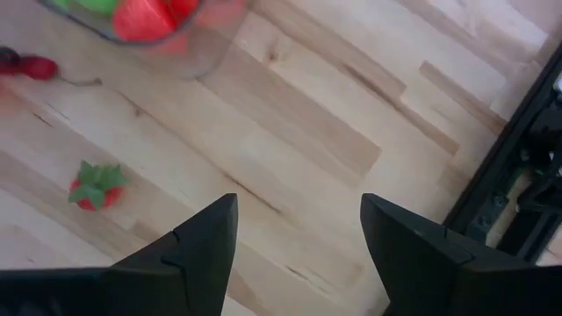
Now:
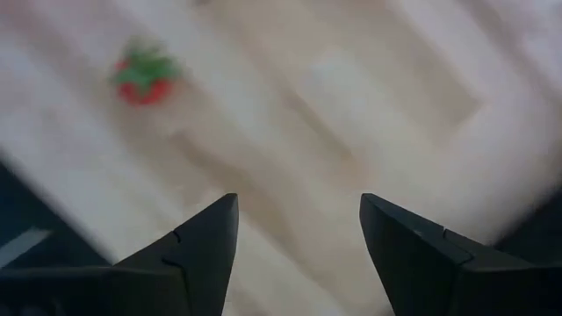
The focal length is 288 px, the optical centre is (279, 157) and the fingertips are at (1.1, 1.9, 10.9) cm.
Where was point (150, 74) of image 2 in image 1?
[102, 187]
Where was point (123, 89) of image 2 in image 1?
[81, 203]
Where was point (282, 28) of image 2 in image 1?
[209, 124]
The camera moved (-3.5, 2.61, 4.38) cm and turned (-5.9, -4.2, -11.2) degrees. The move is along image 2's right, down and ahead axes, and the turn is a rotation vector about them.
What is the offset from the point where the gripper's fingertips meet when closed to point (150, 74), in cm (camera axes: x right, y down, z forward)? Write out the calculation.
Same point in image 1: (102, 187)
Lens distortion: small
Corrected for the turn = (102, 187) rotated by (5.9, 4.2, 11.2) degrees = (130, 125)
Disparity in y = 125 − 74 = 51 px
Pixels from centre = 125 − 157 = -32 px
Depth = (focal length × move down − pixels from centre × move ahead) / disparity = (288 × 2.61 − (-32) × 4.38) / 51 = (751.68 − (-140.16)) / 51 = 891.84 / 51 = 17.5 cm
Right of the camera = (x − centre x) × depth / focal length = (150 − 279) × 17.5 / 288 = -7.8 cm
Down from the camera = (y − centre y) × depth / focal length = (74 − 157) × 17.5 / 288 = -5.0 cm
Offset = (right, down, depth) − fingertips = (-7.8, -5.0, 17.5) − (1.1, 1.9, 10.9) = (-8.9, -6.9, 6.6) cm
Between the fingers? no
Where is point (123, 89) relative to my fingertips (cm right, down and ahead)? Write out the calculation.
Same point in image 1: (81, 203)
Lens distortion: small
Corrected for the turn = (81, 203) rotated by (5.9, 4.2, 11.2) degrees = (109, 137)
Disparity in y = 137 − 89 = 48 px
Pixels from centre = 137 − 157 = -20 px
Depth = (focal length × move down − pixels from centre × move ahead) / disparity = (288 × 2.61 − (-20) × 4.38) / 48 = (751.68 − (-87.6)) / 48 = 839.28 / 48 = 17.5 cm
Right of the camera = (x − centre x) × depth / focal length = (123 − 279) × 17.5 / 288 = -9.5 cm
Down from the camera = (y − centre y) × depth / focal length = (89 − 157) × 17.5 / 288 = -4.1 cm
Offset = (right, down, depth) − fingertips = (-9.5, -4.1, 17.5) − (1.1, 1.9, 10.9) = (-10.6, -6.0, 6.6) cm
Between the fingers? no
